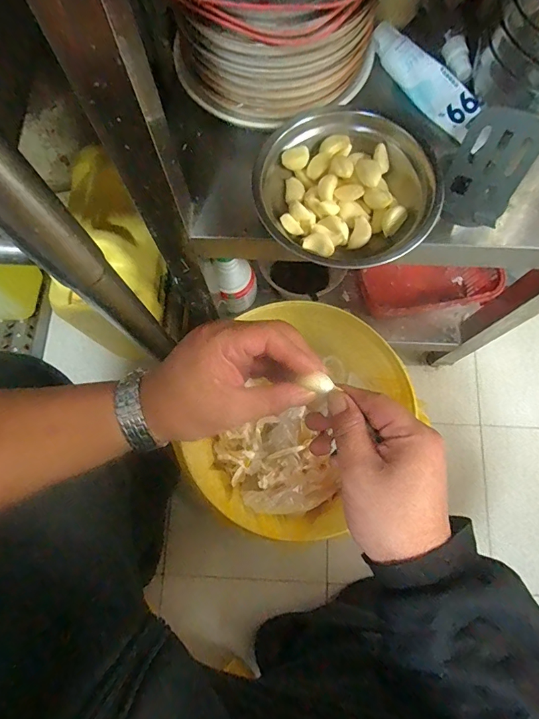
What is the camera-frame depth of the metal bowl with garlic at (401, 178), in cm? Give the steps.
Edge pixels: (252, 190), (444, 190)
Physical size across the line of sight ≈ 17.7 cm
Size in pixels = 444 − 252 = 192 px
Focal length ≈ 410 px
Distance = focal length × physical size ÷ size in pixels = 410 × 17.7 ÷ 192 = 37.8 cm
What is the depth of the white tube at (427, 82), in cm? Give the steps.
Edge pixels: (374, 31), (469, 124)
Physical size across the line of sight ≈ 13.5 cm
Size in pixels = √((469 − 374)² + (124 − 31)²) = 133 px
Distance = focal length × physical size ÷ size in pixels = 410 × 13.5 ÷ 133 = 41.6 cm
